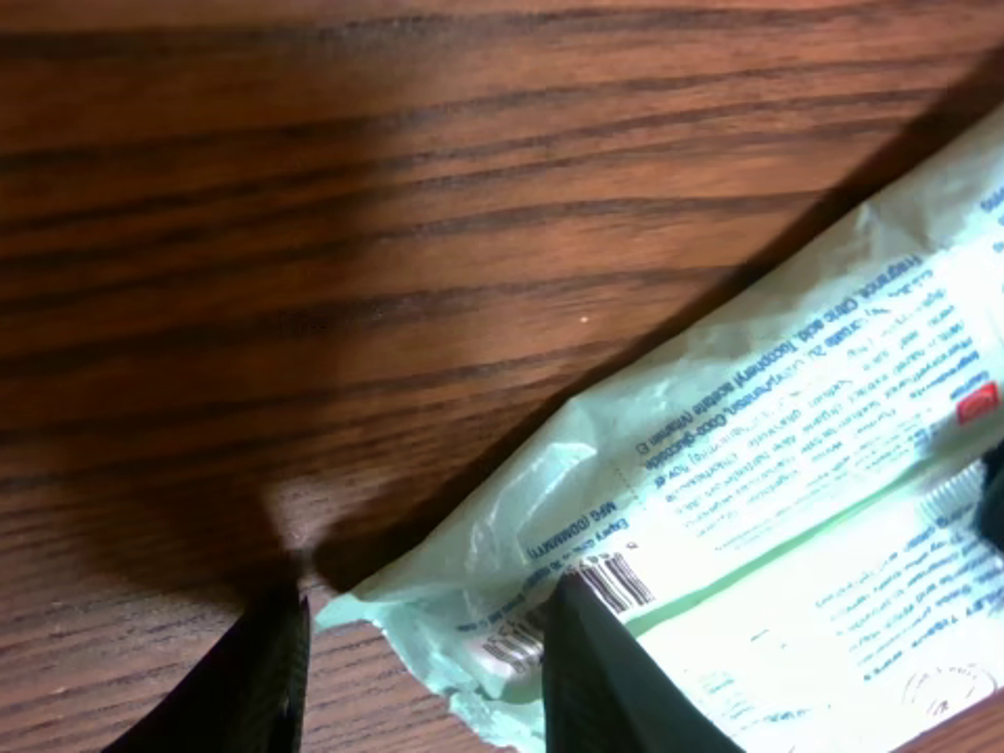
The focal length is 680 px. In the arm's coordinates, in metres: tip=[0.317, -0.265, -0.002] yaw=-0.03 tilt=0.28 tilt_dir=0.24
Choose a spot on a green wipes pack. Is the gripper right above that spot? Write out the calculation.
Green wipes pack: pixel (743, 484)
Spot straight below the gripper: (407, 612)
Gap right in the picture ≈ 0.045 m
Gap up in the picture ≈ 0.018 m
Picture right, in the arm's axes = (cos(yaw), sin(yaw)) = (cos(-0.03), sin(-0.03)) = (1.000, -0.030)
Picture up, in the arm's axes = (-sin(yaw), cos(yaw)) = (0.030, 1.000)
Move = gap right × picture right + gap up × picture up = 0.045 × (1.000, -0.030) + 0.018 × (0.030, 1.000) = (0.046, 0.017) m
Goal = tip + move = (0.317, -0.265) + (0.046, 0.017) = (0.363, -0.248) m
Length of the move = √(0.046² + 0.017²) = 0.049 m
Lined up (within 0.02 m)? 0.049 ≥ 0.02, so no
